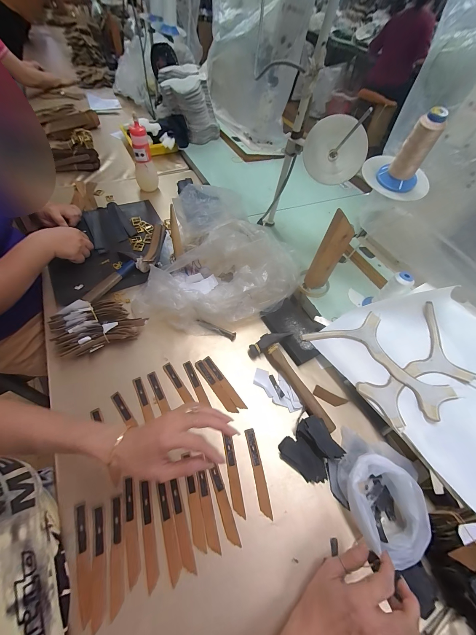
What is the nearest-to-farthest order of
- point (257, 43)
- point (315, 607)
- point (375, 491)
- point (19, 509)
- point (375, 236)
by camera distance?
point (19, 509), point (315, 607), point (375, 491), point (375, 236), point (257, 43)

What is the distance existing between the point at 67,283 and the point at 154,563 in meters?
0.533

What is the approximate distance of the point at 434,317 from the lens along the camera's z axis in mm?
525

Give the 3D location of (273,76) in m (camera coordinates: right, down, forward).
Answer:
(0.119, -0.818, 0.824)

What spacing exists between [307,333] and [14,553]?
0.504 metres

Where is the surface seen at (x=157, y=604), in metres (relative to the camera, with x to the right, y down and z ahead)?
(-0.103, 0.366, 0.310)

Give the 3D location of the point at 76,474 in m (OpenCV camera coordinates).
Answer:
(-0.247, 0.241, 0.373)

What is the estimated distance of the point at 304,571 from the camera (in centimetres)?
34.0

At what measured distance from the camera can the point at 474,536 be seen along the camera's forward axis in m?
0.331

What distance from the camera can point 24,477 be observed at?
0.239 meters

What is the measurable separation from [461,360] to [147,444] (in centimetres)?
58.2

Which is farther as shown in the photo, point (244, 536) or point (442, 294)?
point (442, 294)

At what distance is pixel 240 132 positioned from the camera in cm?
100.8

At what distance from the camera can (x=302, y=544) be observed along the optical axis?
35.6 centimetres

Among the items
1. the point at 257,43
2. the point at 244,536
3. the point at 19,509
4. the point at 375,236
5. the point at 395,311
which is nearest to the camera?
the point at 19,509

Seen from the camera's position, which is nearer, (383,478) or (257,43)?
(383,478)

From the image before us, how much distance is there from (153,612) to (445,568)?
393 millimetres

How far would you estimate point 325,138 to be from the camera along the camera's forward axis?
19.11 inches

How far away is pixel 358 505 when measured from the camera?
353mm

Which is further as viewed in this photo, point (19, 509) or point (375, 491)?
point (375, 491)

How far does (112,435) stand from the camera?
30.9 centimetres

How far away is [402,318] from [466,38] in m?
0.529

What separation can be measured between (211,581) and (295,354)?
0.369 meters
